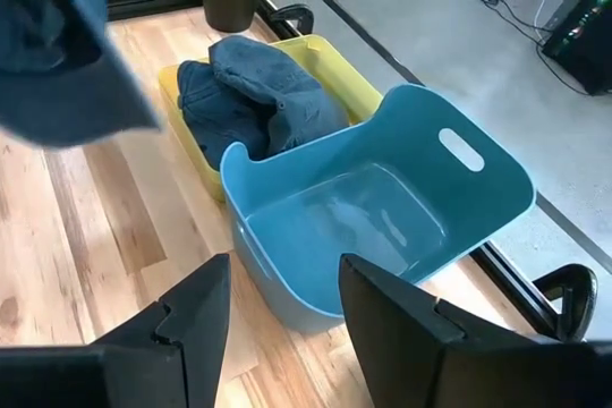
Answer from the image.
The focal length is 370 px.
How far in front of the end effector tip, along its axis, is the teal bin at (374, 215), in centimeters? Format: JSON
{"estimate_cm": 32.0}
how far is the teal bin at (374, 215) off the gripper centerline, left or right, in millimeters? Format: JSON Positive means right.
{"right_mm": 132}
